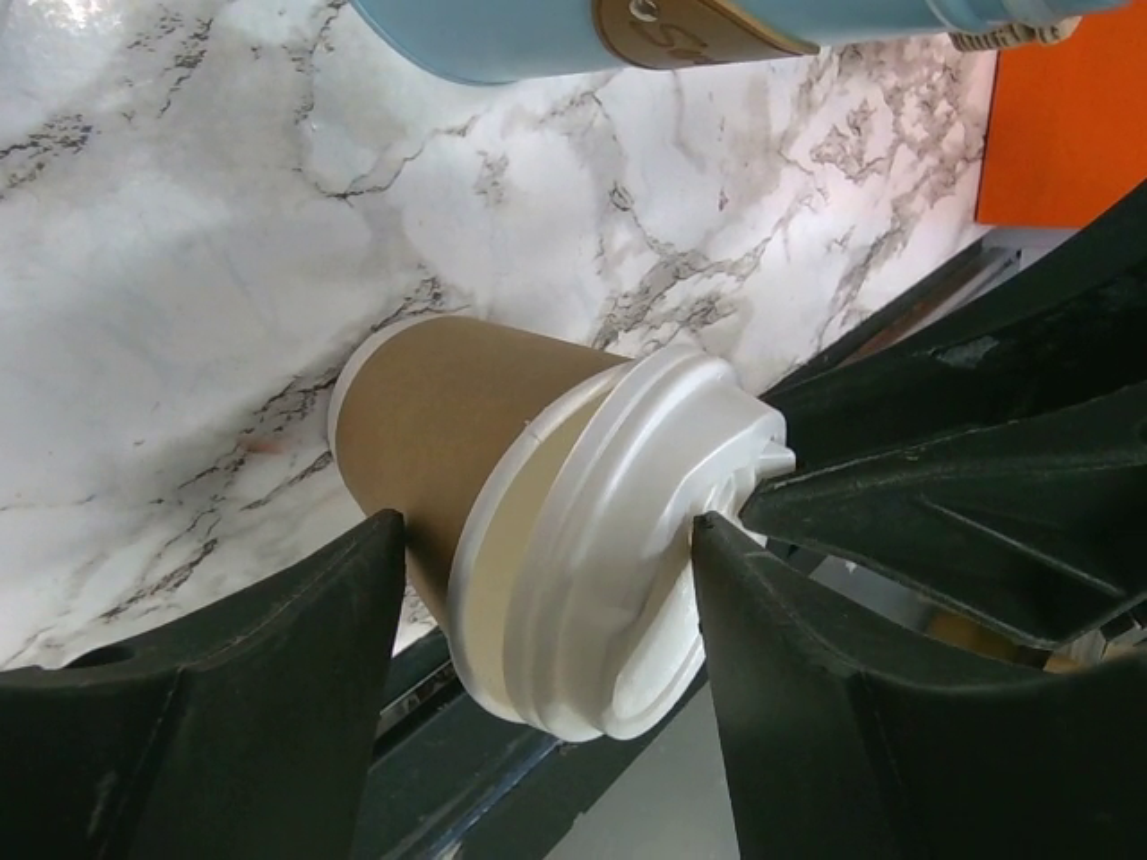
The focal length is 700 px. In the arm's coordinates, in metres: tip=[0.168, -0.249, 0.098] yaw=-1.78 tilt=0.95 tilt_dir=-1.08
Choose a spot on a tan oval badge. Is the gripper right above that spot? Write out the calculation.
Tan oval badge: at (655, 34)
Where the gripper would land: (548, 527)
Gap right in the image ≈ 0.032 m
Gap up in the image ≈ 0.098 m
Image right, in the arm's axes = (cos(yaw), sin(yaw)) = (cos(-1.78), sin(-1.78)) = (-0.208, -0.978)
Image up, in the arm's axes = (-sin(yaw), cos(yaw)) = (0.978, -0.208)
Move = gap right * image right + gap up * image up = 0.032 * (-0.208, -0.978) + 0.098 * (0.978, -0.208) = (0.089, -0.052) m
Goal = tip + move = (0.168, -0.249) + (0.089, -0.052) = (0.257, -0.301) m
Length of the move = sqrt(0.089^2 + (-0.052)^2) = 0.103 m
Lined up (within 0.02 m)? 0.103 >= 0.02, so no
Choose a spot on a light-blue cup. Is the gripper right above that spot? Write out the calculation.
Light-blue cup: at (463, 40)
Where the gripper would land: (548, 527)
Gap right in the image ≈ 0.028 m (as if seen from straight overhead; perspective puts the point's pixel left of the landing spot)
Gap up in the image ≈ 0.104 m
Image right, in the arm's axes = (cos(yaw), sin(yaw)) = (cos(-1.78), sin(-1.78)) = (-0.208, -0.978)
Image up, in the arm's axes = (-sin(yaw), cos(yaw)) = (0.978, -0.208)
Move = gap right * image right + gap up * image up = 0.028 * (-0.208, -0.978) + 0.104 * (0.978, -0.208) = (0.096, -0.049) m
Goal = tip + move = (0.168, -0.249) + (0.096, -0.049) = (0.264, -0.298) m
Length of the move = sqrt(0.096^2 + (-0.049)^2) = 0.108 m
Lined up (within 0.02 m)? 0.108 >= 0.02, so no
